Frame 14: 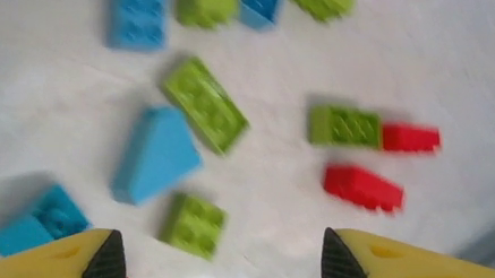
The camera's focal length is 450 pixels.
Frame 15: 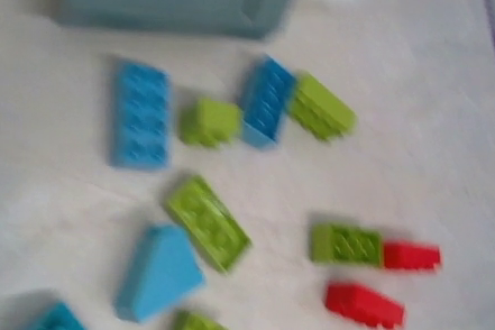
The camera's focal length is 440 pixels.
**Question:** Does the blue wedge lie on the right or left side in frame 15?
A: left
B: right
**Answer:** A

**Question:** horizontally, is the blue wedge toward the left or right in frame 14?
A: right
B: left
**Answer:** B

